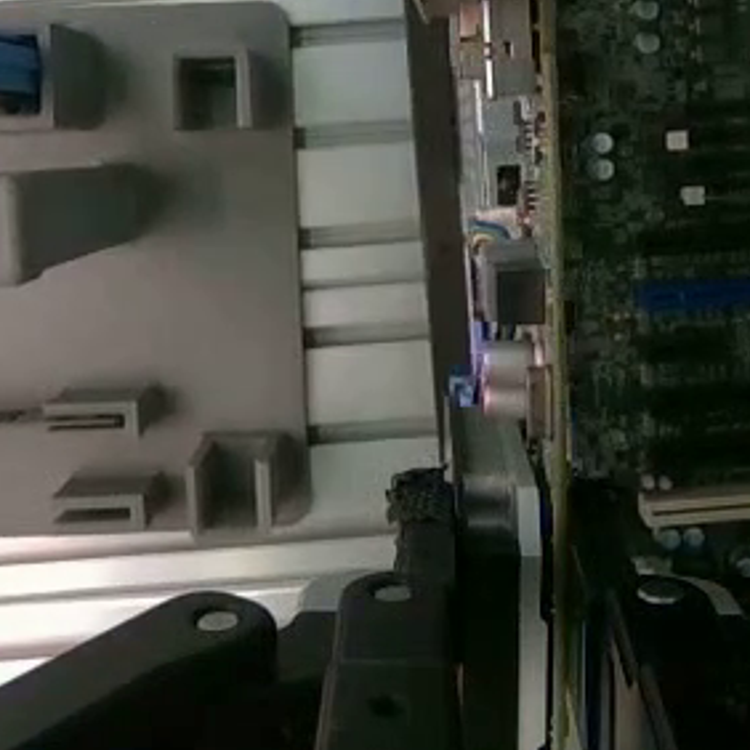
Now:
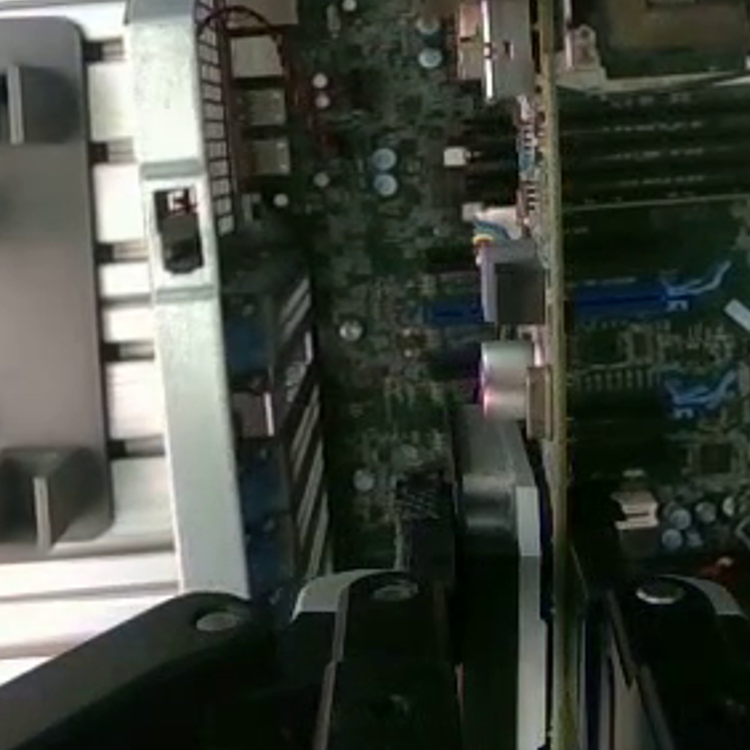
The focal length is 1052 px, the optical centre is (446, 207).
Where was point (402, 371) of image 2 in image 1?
[613, 355]
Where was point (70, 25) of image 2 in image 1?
[277, 9]
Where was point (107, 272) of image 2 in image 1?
[311, 257]
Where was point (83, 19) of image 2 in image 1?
[291, 3]
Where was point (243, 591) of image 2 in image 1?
hidden
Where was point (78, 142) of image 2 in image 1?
[285, 127]
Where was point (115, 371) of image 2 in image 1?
[317, 356]
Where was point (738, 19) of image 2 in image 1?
out of view
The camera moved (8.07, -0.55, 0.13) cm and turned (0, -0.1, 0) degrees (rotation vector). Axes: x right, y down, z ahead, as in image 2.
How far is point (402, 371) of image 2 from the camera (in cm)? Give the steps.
Match in image 1: (613, 355)
Lens distortion: small
With the camera's turn undone = (613, 355) rotated by (0, 0.1, 0) degrees = (615, 355)
Shift in x = 615 - 402 = 213 px
Pixels from centre = 615 - 446 = 169 px
Depth = (focal length × move right - pixels from centre × move ahead) / shift = (1052 × 8.07 - 169 × 0.13) / 213 = (8489.64 - 21.97) / 213 = 8467.67 / 213 = 39.8 cm
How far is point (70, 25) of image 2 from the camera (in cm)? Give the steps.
Match in image 1: (277, 9)
Lens distortion: small
With the camera's turn undone = (277, 9) rotated by (0, 0.1, 0) degrees = (279, 9)
Shift in x = 279 - 70 = 209 px
Pixels from centre = 279 - 446 = -167 px
Depth = (focal length × move right - pixels from centre × move ahead) / shift = (1052 × 8.07 - (-167) × 0.13) / 209 = (8489.64 - (-21.71)) / 209 = 8511.35 / 209 = 40.7 cm
